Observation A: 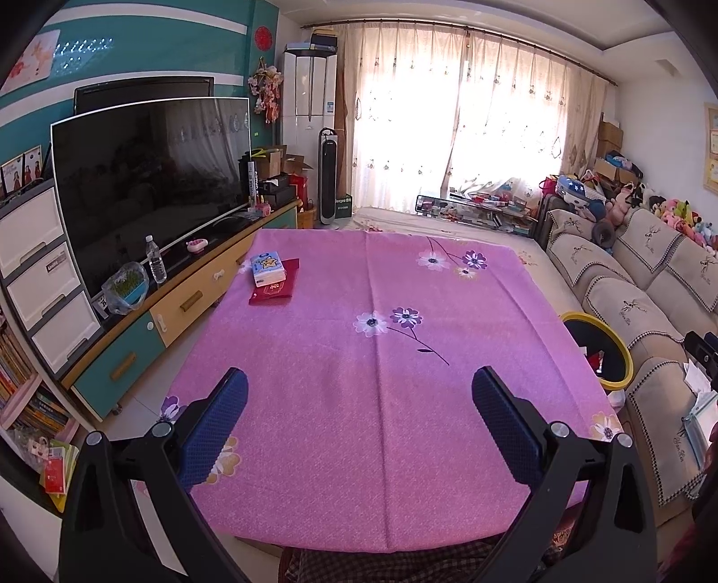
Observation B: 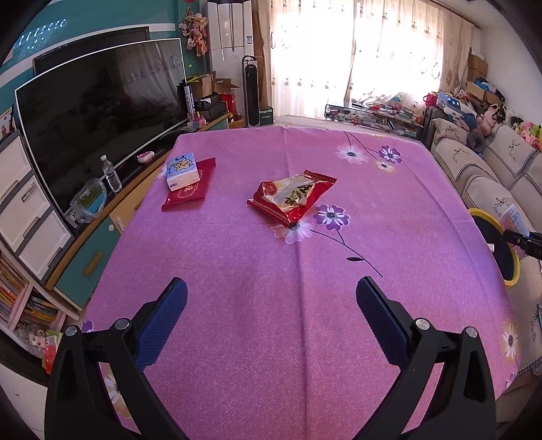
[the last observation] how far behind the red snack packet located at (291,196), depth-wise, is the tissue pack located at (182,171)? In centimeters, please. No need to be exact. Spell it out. Six centimetres
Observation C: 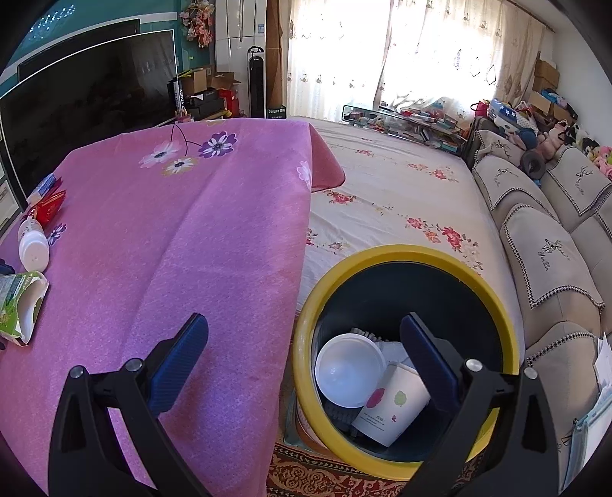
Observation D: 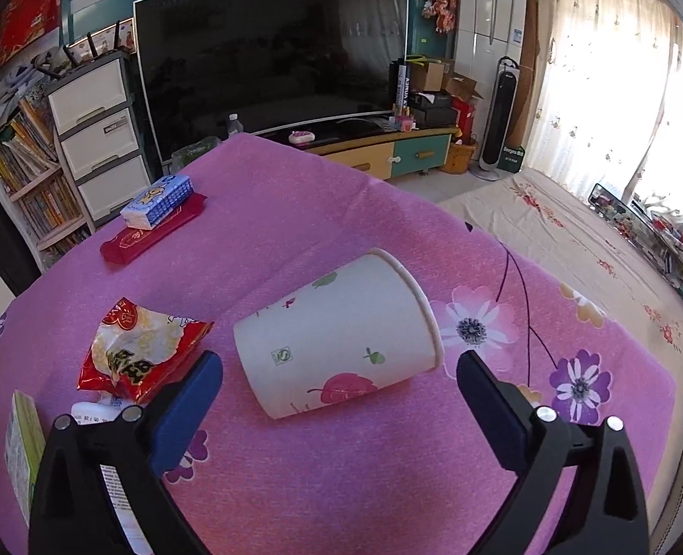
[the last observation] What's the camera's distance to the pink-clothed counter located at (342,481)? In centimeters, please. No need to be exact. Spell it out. Twelve centimetres
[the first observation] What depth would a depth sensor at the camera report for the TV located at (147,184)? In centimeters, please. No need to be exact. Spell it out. One hundred four centimetres
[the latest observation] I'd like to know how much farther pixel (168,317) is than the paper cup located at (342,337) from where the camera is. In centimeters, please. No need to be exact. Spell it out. Three centimetres
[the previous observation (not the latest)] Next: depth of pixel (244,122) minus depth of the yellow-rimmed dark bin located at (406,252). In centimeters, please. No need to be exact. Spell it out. Seven centimetres
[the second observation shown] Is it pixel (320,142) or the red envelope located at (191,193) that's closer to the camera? The red envelope located at (191,193)
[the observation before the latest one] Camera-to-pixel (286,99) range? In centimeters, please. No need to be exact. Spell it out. Two hundred thirty centimetres
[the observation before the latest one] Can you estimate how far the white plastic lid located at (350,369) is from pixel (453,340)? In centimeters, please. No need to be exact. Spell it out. Fourteen centimetres
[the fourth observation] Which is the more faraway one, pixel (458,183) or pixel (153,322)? Pixel (458,183)
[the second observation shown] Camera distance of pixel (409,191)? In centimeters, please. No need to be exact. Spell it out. Thirty centimetres
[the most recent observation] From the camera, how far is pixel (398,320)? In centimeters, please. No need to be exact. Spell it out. Twelve centimetres
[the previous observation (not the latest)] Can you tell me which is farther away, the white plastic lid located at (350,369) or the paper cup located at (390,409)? The white plastic lid
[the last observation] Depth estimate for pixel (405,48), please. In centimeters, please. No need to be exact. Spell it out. One hundred thirty-three centimetres
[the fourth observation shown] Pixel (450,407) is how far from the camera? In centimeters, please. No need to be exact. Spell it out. Fifteen centimetres
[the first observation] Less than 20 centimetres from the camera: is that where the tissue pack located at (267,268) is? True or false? False
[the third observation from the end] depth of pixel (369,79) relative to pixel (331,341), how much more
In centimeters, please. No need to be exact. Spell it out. One hundred eighty-three centimetres
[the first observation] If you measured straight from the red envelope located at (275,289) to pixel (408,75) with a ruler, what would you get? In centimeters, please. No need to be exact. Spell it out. Two hundred eighty-five centimetres
